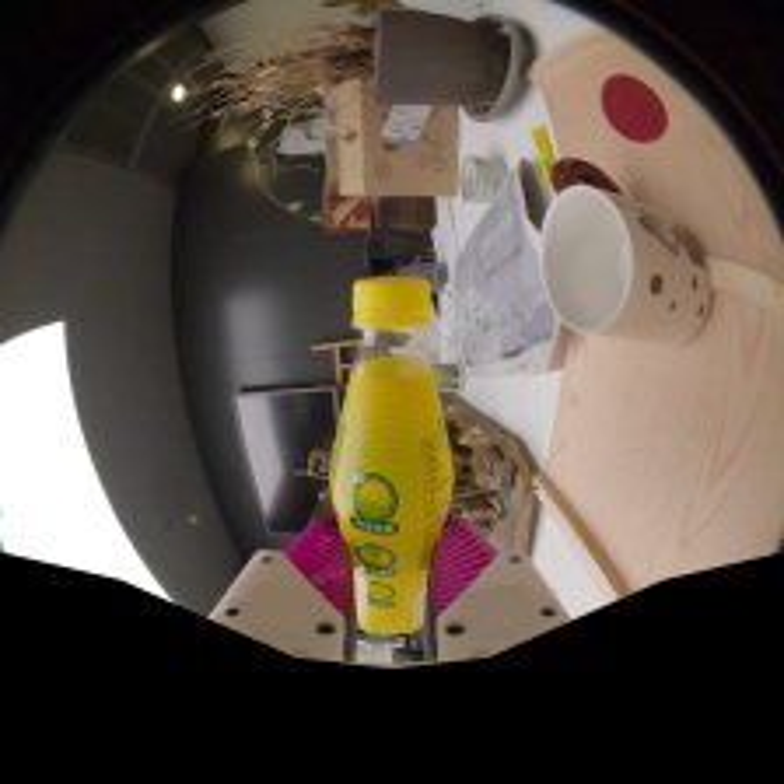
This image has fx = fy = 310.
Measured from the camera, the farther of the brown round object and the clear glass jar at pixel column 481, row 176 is the clear glass jar.
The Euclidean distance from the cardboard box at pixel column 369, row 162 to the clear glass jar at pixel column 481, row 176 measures 0.312 meters.
